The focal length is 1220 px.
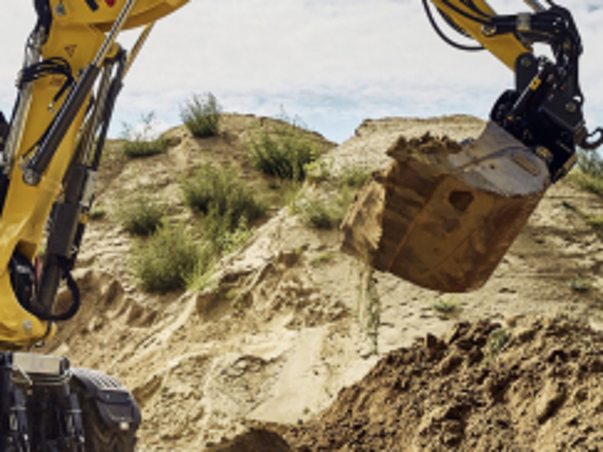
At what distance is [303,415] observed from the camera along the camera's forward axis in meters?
14.0

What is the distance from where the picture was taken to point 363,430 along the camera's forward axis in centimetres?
971

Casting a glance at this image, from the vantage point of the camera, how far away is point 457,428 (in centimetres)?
915

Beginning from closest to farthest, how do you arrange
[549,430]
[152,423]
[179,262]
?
[549,430] → [152,423] → [179,262]

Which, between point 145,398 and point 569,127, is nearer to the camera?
point 569,127

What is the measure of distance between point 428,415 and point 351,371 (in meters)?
5.11

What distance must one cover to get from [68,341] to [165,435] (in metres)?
5.57

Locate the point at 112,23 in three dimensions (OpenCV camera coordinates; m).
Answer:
(-1.51, -1.61, 9.58)

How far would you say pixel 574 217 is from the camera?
17.8 m

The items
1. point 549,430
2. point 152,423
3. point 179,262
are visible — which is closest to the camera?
point 549,430

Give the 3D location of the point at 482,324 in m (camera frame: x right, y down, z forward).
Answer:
(1.56, 0.86, 10.85)

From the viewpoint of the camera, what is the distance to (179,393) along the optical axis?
15.3m

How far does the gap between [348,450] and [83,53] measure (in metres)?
3.76

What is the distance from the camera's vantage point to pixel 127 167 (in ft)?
77.1

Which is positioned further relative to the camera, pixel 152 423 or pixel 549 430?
pixel 152 423

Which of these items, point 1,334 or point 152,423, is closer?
point 1,334

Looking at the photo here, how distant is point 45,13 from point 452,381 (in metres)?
4.38

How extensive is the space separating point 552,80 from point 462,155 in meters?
0.83

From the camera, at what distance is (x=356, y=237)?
925cm

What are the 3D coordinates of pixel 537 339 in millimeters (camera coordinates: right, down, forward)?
(1855, 902, 9922)

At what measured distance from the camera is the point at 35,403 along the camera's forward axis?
9.40 meters

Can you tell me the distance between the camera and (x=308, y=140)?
75.2 feet

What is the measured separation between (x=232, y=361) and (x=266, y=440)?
23.3 feet
